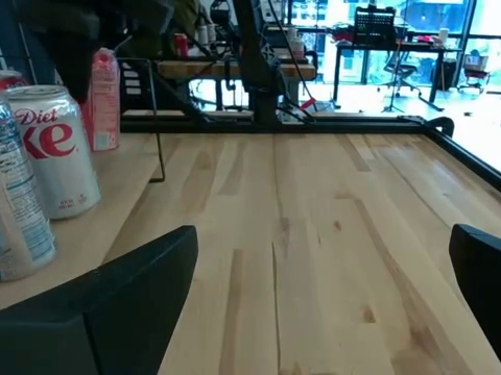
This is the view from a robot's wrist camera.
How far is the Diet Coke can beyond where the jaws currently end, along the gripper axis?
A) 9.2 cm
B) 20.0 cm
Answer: B
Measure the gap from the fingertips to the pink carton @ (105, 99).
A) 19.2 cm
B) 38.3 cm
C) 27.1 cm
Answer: B
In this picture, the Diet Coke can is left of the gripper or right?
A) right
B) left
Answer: B
